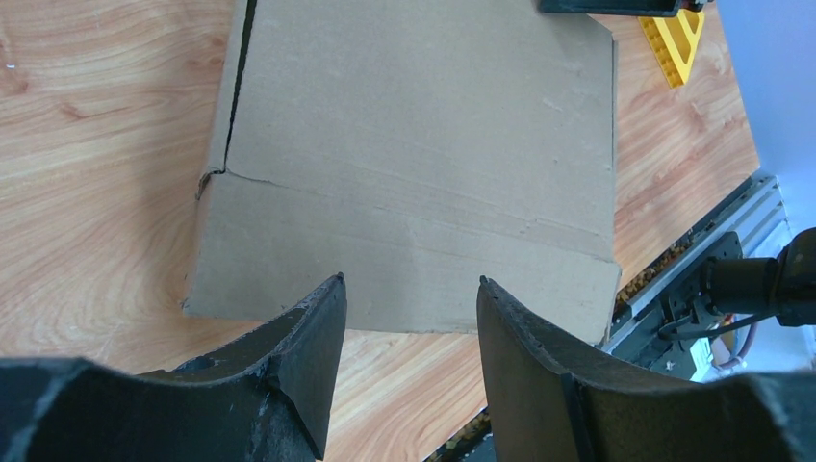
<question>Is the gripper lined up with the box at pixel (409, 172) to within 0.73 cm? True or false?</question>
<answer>false</answer>
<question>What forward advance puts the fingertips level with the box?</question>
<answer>~7.7 cm</answer>
